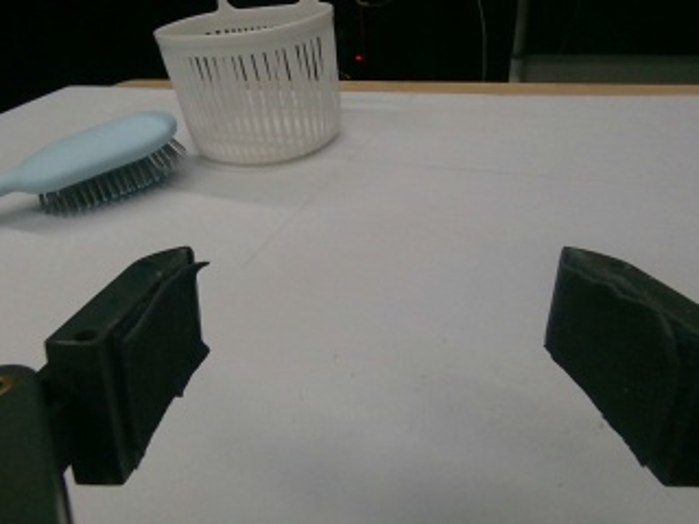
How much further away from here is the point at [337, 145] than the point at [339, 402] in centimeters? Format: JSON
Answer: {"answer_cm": 19.5}
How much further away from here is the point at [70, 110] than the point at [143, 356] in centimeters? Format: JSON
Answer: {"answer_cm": 48.5}
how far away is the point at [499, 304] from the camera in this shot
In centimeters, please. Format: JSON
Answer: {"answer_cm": 21.1}
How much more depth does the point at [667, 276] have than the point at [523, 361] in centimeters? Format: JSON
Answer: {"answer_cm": 2.8}
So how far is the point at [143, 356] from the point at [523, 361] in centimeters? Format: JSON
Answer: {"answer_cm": 15.2}
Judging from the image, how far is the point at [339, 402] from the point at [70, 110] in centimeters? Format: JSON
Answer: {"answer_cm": 55.4}
